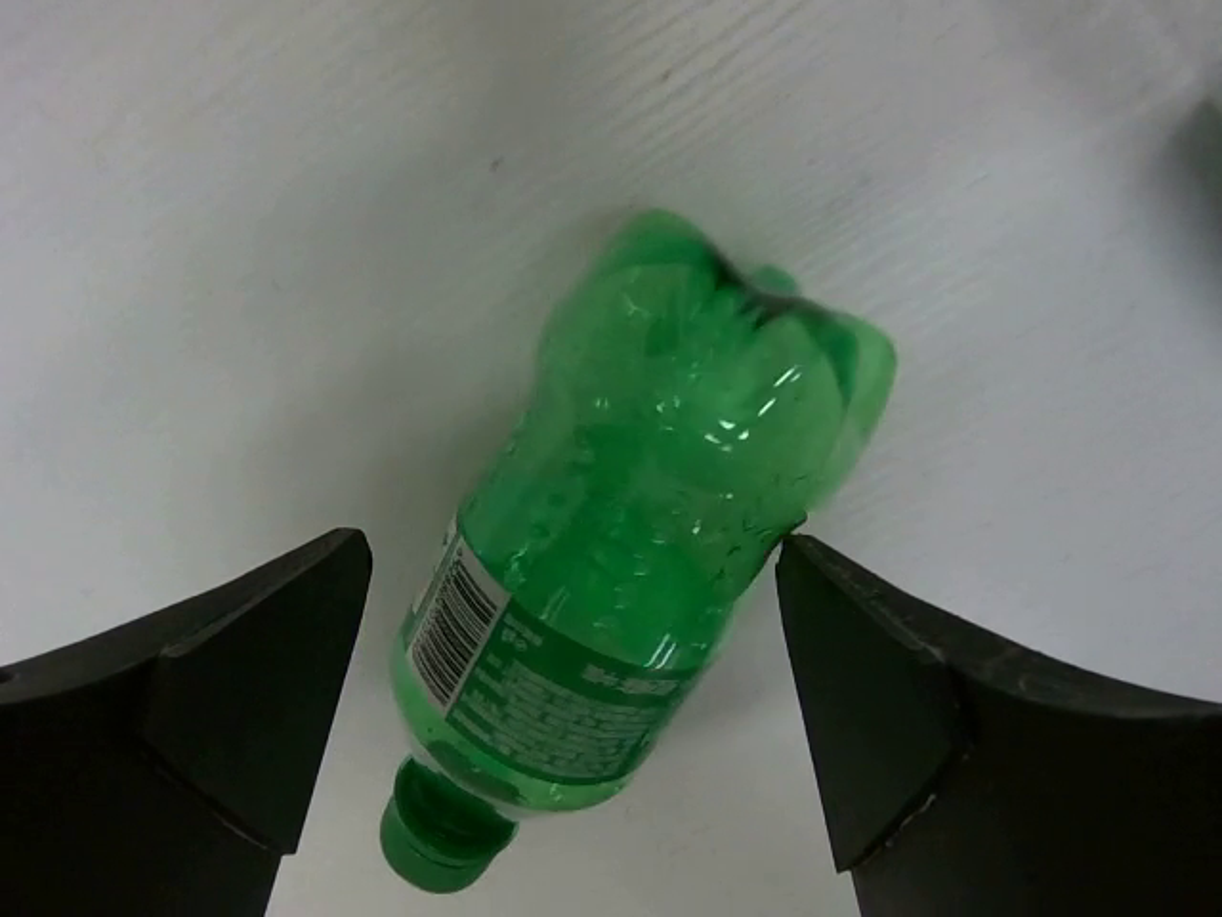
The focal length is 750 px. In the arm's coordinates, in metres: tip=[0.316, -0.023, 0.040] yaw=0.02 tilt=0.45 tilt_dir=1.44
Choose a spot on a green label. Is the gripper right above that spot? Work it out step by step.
Green label: pixel (569, 715)
Going straight down, the gripper lands at: (569, 550)
Gap right in the image ≈ -0.001 m
Gap up in the image ≈ -0.014 m
Image right, in the arm's axes = (cos(yaw), sin(yaw)) = (cos(0.02), sin(0.02)) = (1.000, 0.020)
Image up, in the arm's axes = (-sin(yaw), cos(yaw)) = (-0.020, 1.000)
Move = gap right × image right + gap up × image up = -0.001 × (1.000, 0.020) + (-0.014) × (-0.020, 1.000) = (-0.001, -0.014) m
Goal = tip + move = (0.316, -0.023) + (-0.001, -0.014) = (0.315, -0.037) m
Distance to move = √((-0.001)² + (-0.014)²) = 0.014 m
Lined up (within 0.02 m)? 0.014 < 0.02, so yes
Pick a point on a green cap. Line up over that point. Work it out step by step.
Green cap: pixel (443, 835)
Going straight down, the gripper lands at: (569, 550)
Gap right in the image ≈ -0.026 m
Gap up in the image ≈ -0.049 m
Image right, in the arm's axes = (cos(yaw), sin(yaw)) = (cos(0.02), sin(0.02)) = (1.000, 0.020)
Image up, in the arm's axes = (-sin(yaw), cos(yaw)) = (-0.020, 1.000)
Move = gap right × image right + gap up × image up = -0.026 × (1.000, 0.020) + (-0.049) × (-0.020, 1.000) = (-0.025, -0.050) m
Goal = tip + move = (0.316, -0.023) + (-0.025, -0.050) = (0.291, -0.073) m
Distance to move = √((-0.025)² + (-0.050)²) = 0.056 m
Already lined up (within 0.02 m)? 0.056 ≥ 0.02, so no
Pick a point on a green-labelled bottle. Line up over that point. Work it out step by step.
Green-labelled bottle: pixel (707, 402)
Going straight down, the gripper lands at: (569, 550)
Gap right in the image ≈ 0.023 m
Gap up in the image ≈ 0.036 m
Image right, in the arm's axes = (cos(yaw), sin(yaw)) = (cos(0.02), sin(0.02)) = (1.000, 0.020)
Image up, in the arm's axes = (-sin(yaw), cos(yaw)) = (-0.020, 1.000)
Move = gap right × image right + gap up × image up = 0.023 × (1.000, 0.020) + 0.036 × (-0.020, 1.000) = (0.022, 0.036) m
Goal = tip + move = (0.316, -0.023) + (0.022, 0.036) = (0.338, 0.013) m
Distance to move = √(0.022² + 0.036²) = 0.042 m
Already lined up (within 0.02 m)? 0.042 ≥ 0.02, so no
